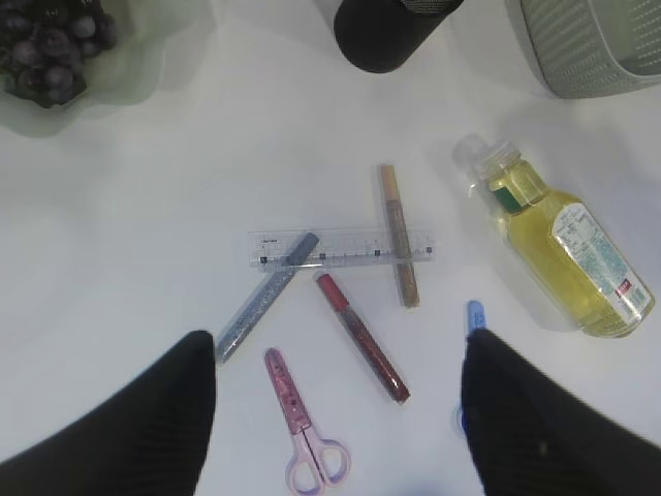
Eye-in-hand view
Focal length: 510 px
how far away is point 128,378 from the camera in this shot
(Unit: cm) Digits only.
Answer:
38.8
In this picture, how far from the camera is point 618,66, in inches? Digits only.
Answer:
17.0
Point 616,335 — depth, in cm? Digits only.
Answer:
46.2
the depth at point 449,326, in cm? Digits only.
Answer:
46.5
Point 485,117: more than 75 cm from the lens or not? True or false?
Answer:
false
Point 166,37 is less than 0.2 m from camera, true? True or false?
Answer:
false
